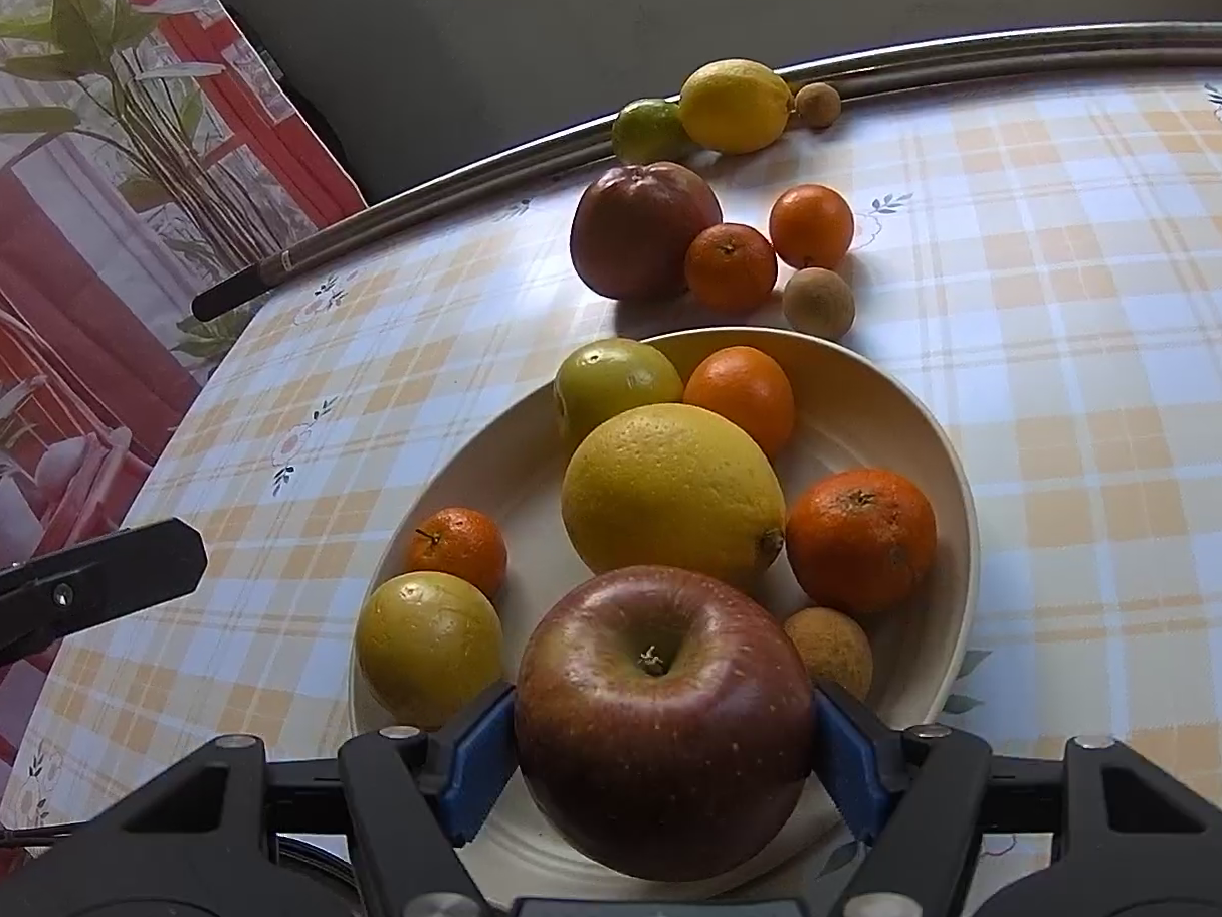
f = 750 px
Q1. Can the hand, opened 0.071 meters, get around the big round apple located at 661,718?
A1. Yes.

Q2. What is the distance between the camera and the small brown fruit located at 829,650 in metres? A rough figure will do.
A2. About 0.17 meters.

Q3. How far does the camera sit from the big round apple located at 661,718 in metres? A rough figure will do.
A3. About 0.11 meters.

Q4. What distance is the full cream plate located at 950,472 from the camera at in metres? A rough figure will do.
A4. About 0.19 meters.

Q5. need distance the small brown fruit located at 829,650 to the big round apple located at 661,718
I need it in metres. A rough figure will do.
A5. About 0.07 meters.

